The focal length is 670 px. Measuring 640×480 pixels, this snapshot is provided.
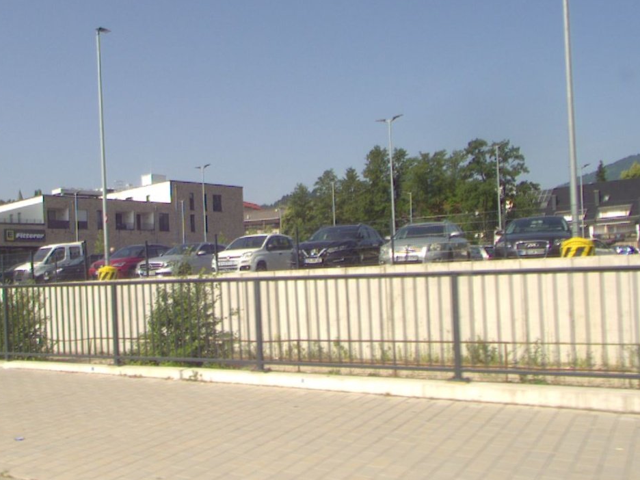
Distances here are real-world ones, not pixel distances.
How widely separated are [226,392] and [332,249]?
11.0m

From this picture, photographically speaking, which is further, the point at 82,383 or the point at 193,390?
the point at 82,383

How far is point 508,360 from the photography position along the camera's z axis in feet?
41.5

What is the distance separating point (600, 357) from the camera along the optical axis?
1496 centimetres

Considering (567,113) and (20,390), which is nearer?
(20,390)

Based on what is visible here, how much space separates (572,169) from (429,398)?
385 inches

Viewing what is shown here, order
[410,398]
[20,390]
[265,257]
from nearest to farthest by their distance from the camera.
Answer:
[410,398]
[20,390]
[265,257]

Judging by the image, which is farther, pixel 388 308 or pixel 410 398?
pixel 388 308

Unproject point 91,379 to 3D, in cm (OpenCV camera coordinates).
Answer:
(-317, 187, 891)

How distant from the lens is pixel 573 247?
15485 millimetres

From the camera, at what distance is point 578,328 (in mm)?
15139

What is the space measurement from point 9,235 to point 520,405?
7624cm

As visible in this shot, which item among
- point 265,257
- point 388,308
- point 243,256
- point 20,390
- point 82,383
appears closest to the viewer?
point 20,390

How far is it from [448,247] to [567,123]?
3513 millimetres

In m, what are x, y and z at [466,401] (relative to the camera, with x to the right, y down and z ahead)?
(1.47, 1.60, 7.21)

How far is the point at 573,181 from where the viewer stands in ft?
51.6

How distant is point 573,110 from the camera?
51.8 ft

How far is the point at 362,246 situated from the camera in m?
17.1

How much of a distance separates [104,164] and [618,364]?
15.2 meters

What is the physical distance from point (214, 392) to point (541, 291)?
9.56m

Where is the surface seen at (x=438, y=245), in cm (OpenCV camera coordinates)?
(271, 14, 1664)

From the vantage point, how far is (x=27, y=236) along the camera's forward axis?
74980 mm

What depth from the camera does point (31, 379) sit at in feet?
29.4
